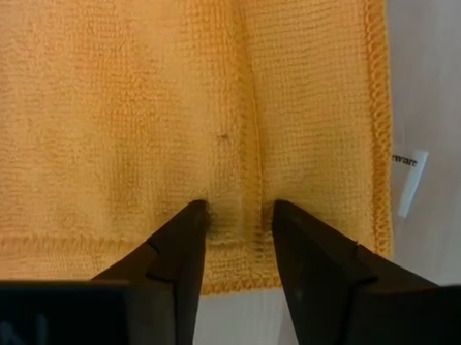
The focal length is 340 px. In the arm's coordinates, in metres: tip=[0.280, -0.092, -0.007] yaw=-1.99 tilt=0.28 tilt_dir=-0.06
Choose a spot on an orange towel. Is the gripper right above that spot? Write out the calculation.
Orange towel: pixel (234, 216)
Going straight down, the gripper lands at: (240, 220)
Gap right in the picture ≈ -0.001 m
Gap up in the picture ≈ 0.003 m
Picture right, in the arm's axes = (cos(yaw), sin(yaw)) = (cos(-1.99), sin(-1.99)) = (-0.407, -0.913)
Picture up, in the arm's axes = (-sin(yaw), cos(yaw)) = (0.913, -0.407)
Move = gap right × picture right + gap up × picture up = -0.001 × (-0.407, -0.913) + 0.003 × (0.913, -0.407) = (0.003, 0.000) m
New position = tip + move = (0.280, -0.092) + (0.003, 0.000) = (0.283, -0.092) m
Length of the move = √(0.003² + 0.000²) = 0.003 m
Lined up (within 0.02 m)? 0.003 < 0.02, so yes
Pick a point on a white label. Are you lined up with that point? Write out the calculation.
White label: pixel (406, 178)
Going straight down, the gripper lands at: (240, 220)
Gap right in the picture ≈ 0.052 m
Gap up in the picture ≈ 0.014 m
Picture right, in the arm's axes = (cos(yaw), sin(yaw)) = (cos(-1.99), sin(-1.99)) = (-0.407, -0.913)
Picture up, in the arm's axes = (-sin(yaw), cos(yaw)) = (0.913, -0.407)
Move = gap right × picture right + gap up × picture up = 0.052 × (-0.407, -0.913) + 0.014 × (0.913, -0.407) = (-0.008, -0.053) m
New position = tip + move = (0.280, -0.092) + (-0.008, -0.053) = (0.272, -0.145) m
Length of the move = √((-0.008)² + (-0.053)²) = 0.054 m
Lined up (within 0.02 m)? 0.054 ≥ 0.02, so no
